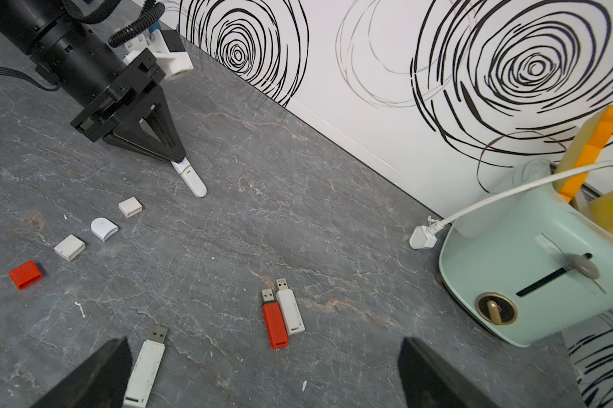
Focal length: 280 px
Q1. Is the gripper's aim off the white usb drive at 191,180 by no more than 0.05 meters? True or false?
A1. false

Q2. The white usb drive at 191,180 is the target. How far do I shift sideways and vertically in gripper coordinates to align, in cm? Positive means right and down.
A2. -9.4, 5.5

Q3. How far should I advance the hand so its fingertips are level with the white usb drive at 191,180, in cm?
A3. 25.2

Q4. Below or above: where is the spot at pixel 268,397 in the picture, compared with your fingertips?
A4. below

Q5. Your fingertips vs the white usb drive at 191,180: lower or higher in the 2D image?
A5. lower

